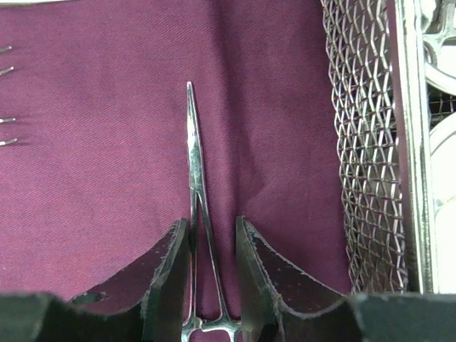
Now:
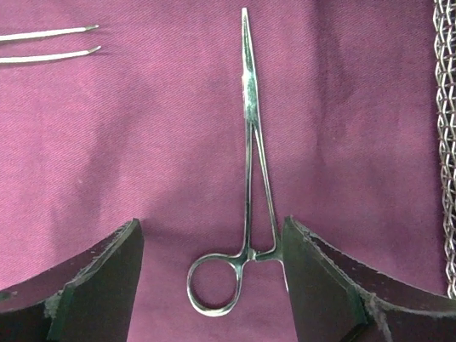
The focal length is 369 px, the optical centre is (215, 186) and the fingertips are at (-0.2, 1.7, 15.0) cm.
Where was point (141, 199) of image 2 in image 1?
[67, 286]
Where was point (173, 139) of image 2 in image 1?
[98, 226]
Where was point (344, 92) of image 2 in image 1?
[256, 186]
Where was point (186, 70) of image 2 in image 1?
[107, 159]
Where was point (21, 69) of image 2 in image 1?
out of view
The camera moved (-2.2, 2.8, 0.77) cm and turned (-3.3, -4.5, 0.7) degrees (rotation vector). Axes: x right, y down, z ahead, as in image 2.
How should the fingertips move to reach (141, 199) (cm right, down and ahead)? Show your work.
In image 1: (67, 286)
Lens distortion: small
With the camera's turn undone = (67, 286) rotated by (3.3, 4.5, -0.7) degrees = (102, 263)
Disparity in y = 263 − 199 = 64 px
Pixels from centre = 263 − 186 = 77 px
Depth = (focal length × move down − pixels from centre × move ahead) / disparity = (369 × 2.8 − 77 × 0.77) / 64 = (1033.2 − 59.29) / 64 = 973.91 / 64 = 15.2 cm
Right of the camera = (x − centre x) × depth / focal length = (141 − 215) × 15.2 / 369 = -3.0 cm
Down from the camera = (y − centre y) × depth / focal length = (199 − 186) × 15.2 / 369 = 0.5 cm
From the fingertips = (right, down, depth) − fingertips = (-3.0, 0.5, 15.2) − (-0.2, 1.7, 15.0) = (-2.8, -1.2, 0.2) cm
Between the fingers? maybe
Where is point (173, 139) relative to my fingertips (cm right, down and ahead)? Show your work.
In image 1: (98, 226)
Lens distortion: small
With the camera's turn undone = (98, 226) rotated by (3.3, 4.5, -0.7) degrees = (130, 205)
Disparity in y = 205 − 139 = 66 px
Pixels from centre = 205 − 186 = 19 px
Depth = (focal length × move down − pixels from centre × move ahead) / disparity = (369 × 2.8 − 19 × 0.77) / 66 = (1033.2 − 14.63) / 66 = 1018.57 / 66 = 15.4 cm
Right of the camera = (x − centre x) × depth / focal length = (173 − 215) × 15.4 / 369 = -1.8 cm
Down from the camera = (y − centre y) × depth / focal length = (139 − 186) × 15.4 / 369 = -2.0 cm
From the fingertips = (right, down, depth) − fingertips = (-1.8, -2.0, 15.4) − (-0.2, 1.7, 15.0) = (-1.6, -3.7, 0.4) cm
Between the fingers? no
